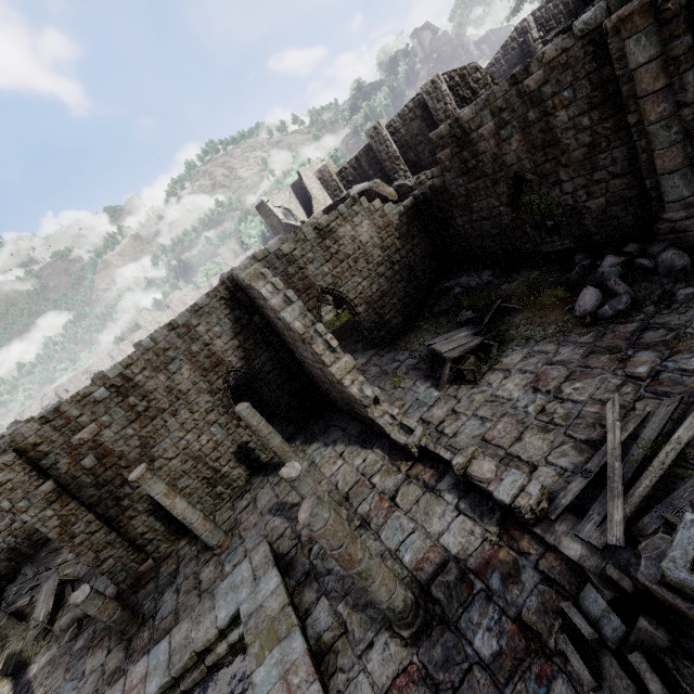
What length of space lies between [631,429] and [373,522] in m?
6.09

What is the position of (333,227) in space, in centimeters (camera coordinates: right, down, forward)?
(-60, -533, 1545)

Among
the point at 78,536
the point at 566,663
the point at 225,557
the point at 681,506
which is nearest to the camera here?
the point at 566,663

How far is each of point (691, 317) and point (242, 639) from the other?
13.6 meters

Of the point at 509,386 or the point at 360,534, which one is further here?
the point at 509,386

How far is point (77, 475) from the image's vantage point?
40.2 ft

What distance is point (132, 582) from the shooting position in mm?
13164

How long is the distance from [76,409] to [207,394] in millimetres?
4265

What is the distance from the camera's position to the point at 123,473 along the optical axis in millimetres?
12859

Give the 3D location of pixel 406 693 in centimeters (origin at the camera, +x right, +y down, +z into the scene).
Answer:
(97, 566, 567)

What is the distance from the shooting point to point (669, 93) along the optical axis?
8.03 metres

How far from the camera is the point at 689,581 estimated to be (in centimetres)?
352

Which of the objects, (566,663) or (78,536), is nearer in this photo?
(566,663)

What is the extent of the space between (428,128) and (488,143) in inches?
466

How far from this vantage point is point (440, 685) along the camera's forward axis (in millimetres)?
5488

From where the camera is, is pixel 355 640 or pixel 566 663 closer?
pixel 566 663

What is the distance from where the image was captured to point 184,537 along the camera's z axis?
546 inches

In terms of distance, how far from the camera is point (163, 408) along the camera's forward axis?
13281mm

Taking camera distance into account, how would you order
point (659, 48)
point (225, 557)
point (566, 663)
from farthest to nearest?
point (225, 557)
point (659, 48)
point (566, 663)

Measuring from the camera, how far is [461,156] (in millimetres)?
13602

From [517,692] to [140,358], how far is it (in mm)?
13566

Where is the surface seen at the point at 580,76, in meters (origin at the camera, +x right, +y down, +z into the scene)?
(6.27, -7.26, 9.31)

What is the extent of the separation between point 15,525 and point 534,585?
26.1 metres
